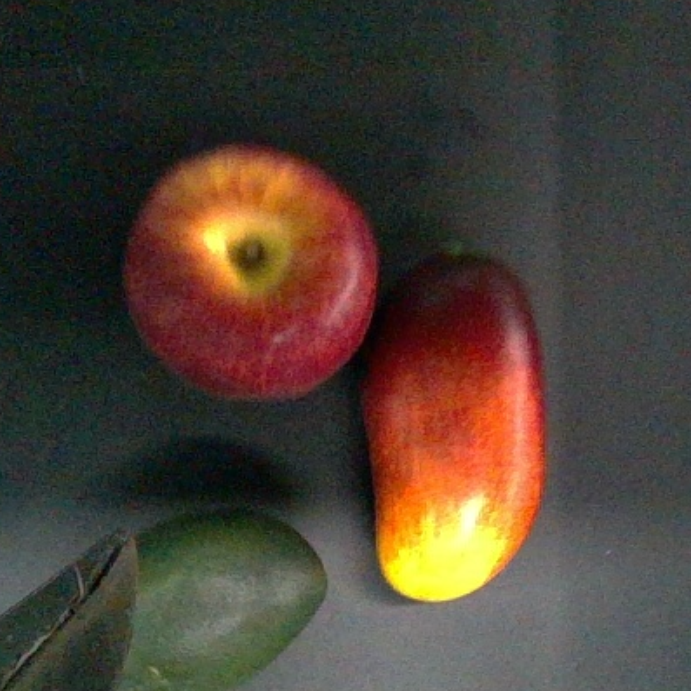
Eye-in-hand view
Should you shift left or right to be lined up with the apple seen at (249, 260)?
Left.
Does pointing the jaws straight at the apple seen at (249, 260) require an upward or a downward shift in the gripper camera image?
Up.
fingertips to the apple seen at (249, 260), forward component along the gripper's axis only? Roughly is fine.
~85 millimeters.
